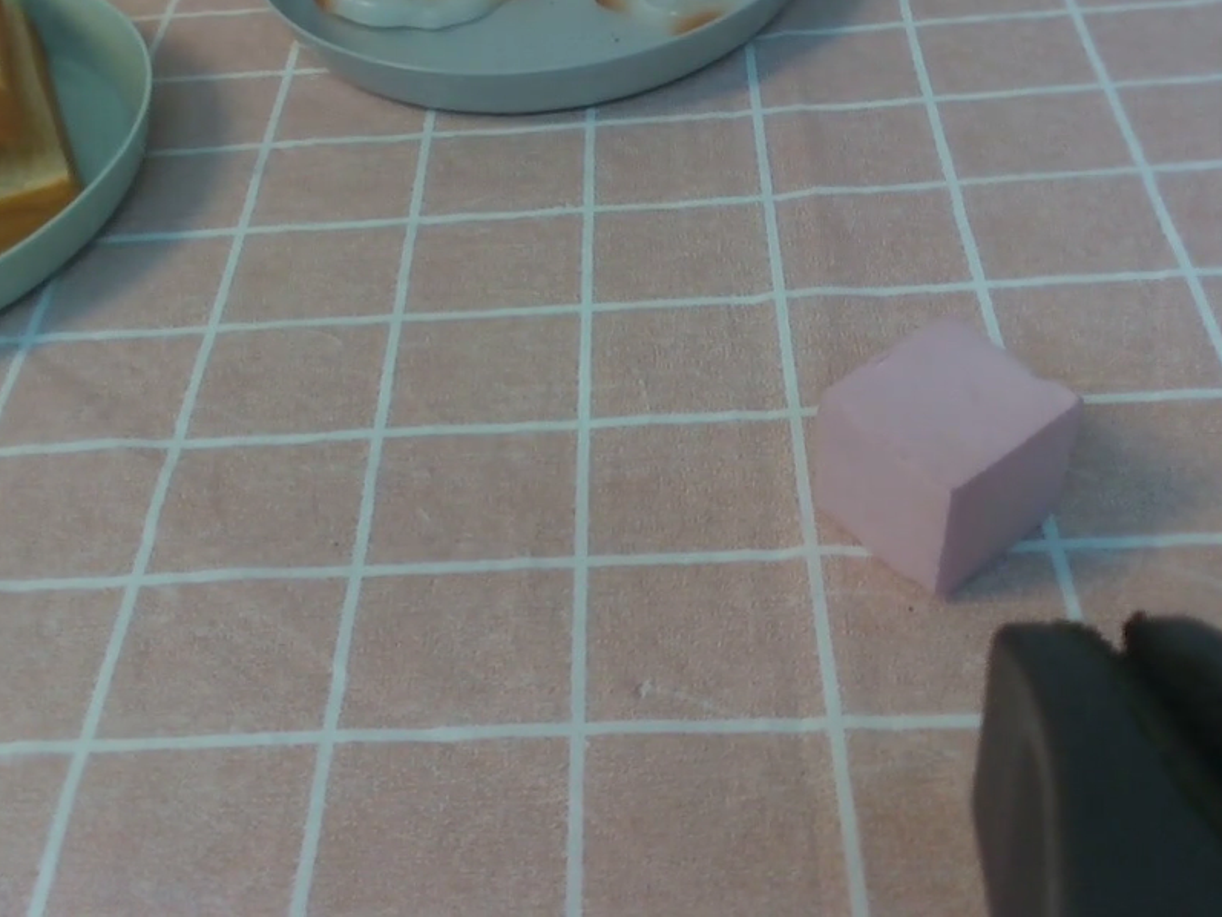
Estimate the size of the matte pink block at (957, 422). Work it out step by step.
Real span ≈ 4.8 cm
Endpoints: (873, 553), (1004, 349)
Apparent span = √((1004 - 873)² + (553 - 349)²) = 242 px
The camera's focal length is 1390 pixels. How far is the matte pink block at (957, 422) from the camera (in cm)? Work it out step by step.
Depth = focal length · real span / apparent span = 1390 · 4.8 / 242 = 27.6 cm
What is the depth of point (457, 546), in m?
0.30
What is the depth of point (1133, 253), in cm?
34.4
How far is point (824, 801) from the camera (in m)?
0.25
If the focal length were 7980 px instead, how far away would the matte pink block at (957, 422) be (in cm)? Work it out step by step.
Depth = focal length · real span / apparent span = 7980 · 4.8 / 242 = 158.3 cm
